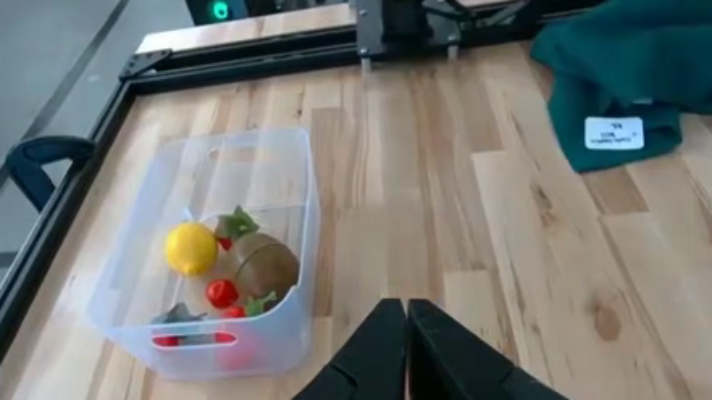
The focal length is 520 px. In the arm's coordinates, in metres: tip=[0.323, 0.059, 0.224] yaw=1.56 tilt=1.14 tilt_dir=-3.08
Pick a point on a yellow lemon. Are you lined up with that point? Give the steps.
Yellow lemon: at (191, 244)
Where the gripper would land if lowered vertically: below the image
Gap right in the image: about -0.181 m
Gap up in the image: about 0.229 m
Image right, in the arm's axes = (cos(yaw), sin(yaw)) = (cos(1.56), sin(1.56)) = (0.011, 1.000)
Image up, in the arm's axes = (-sin(yaw), cos(yaw)) = (-1.000, 0.011)
Move = gap right * image right + gap up * image up = -0.181 * (0.011, 1.000) + 0.229 * (-1.000, 0.011) = (-0.231, -0.178) m
Target = tip + move = (0.323, 0.059) + (-0.231, -0.178) = (0.092, -0.119) m
Length of the move = sqrt((-0.231)^2 + (-0.178)^2) = 0.292 m
Lined up (within 0.02 m)? 0.292 >= 0.02, so no
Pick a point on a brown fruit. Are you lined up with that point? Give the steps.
Brown fruit: at (267, 263)
Where the gripper would land if lowered vertically: below the image
Gap right in the image: about -0.117 m
Gap up in the image: about 0.205 m
Image right, in the arm's axes = (cos(yaw), sin(yaw)) = (cos(1.56), sin(1.56)) = (0.011, 1.000)
Image up, in the arm's axes = (-sin(yaw), cos(yaw)) = (-1.000, 0.011)
Move = gap right * image right + gap up * image up = -0.117 * (0.011, 1.000) + 0.205 * (-1.000, 0.011) = (-0.206, -0.115) m
Target = tip + move = (0.323, 0.059) + (-0.206, -0.115) = (0.117, -0.056) m
Length of the move = sqrt((-0.206)^2 + (-0.115)^2) = 0.236 m
Lined up (within 0.02 m)? 0.236 >= 0.02, so no
